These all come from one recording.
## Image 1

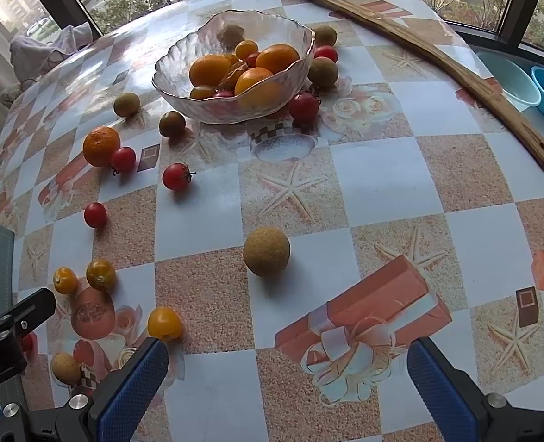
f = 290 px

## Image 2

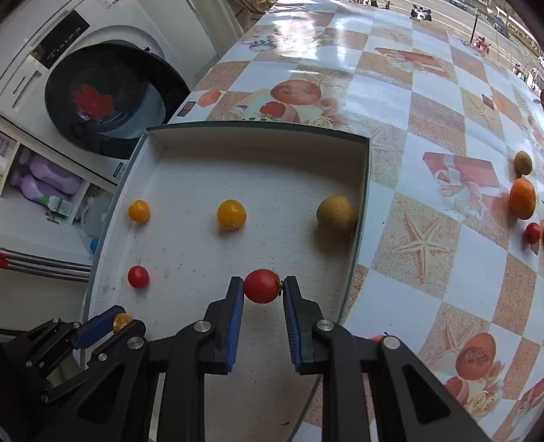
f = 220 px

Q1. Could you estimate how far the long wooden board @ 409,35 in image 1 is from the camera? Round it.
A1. 0.22 m

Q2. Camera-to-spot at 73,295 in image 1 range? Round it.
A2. 0.19 m

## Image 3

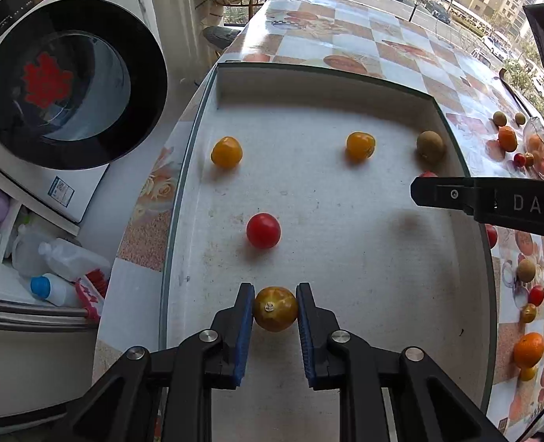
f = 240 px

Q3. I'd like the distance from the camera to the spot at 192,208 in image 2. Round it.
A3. 0.18 m

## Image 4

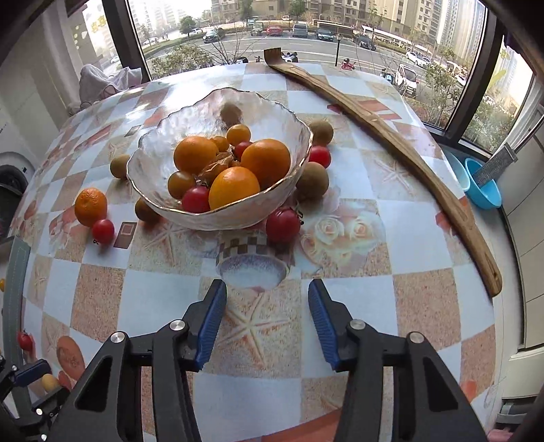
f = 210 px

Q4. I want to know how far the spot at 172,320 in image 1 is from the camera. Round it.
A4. 0.15 m

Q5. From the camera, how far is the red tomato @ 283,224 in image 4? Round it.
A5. 0.13 m

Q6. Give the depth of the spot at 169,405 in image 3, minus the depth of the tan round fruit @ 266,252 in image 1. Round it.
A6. -0.11 m

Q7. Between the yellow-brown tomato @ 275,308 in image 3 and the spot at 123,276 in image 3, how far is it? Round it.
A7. 0.11 m

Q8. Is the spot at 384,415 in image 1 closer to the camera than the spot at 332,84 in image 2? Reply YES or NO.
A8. YES

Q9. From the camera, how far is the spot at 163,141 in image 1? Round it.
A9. 0.23 m

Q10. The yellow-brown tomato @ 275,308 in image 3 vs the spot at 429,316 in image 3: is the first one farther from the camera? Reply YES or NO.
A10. NO

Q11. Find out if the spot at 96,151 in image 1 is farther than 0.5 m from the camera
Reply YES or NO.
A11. NO

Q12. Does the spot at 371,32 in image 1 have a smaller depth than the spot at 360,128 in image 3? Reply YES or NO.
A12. NO

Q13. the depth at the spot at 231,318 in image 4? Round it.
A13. 0.12 m

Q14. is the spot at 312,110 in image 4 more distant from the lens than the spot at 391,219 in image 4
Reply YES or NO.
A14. YES

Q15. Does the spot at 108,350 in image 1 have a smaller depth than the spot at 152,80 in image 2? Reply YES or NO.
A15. YES

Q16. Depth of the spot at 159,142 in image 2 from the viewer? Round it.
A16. 0.20 m

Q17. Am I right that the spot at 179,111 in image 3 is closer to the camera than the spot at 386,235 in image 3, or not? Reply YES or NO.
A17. NO

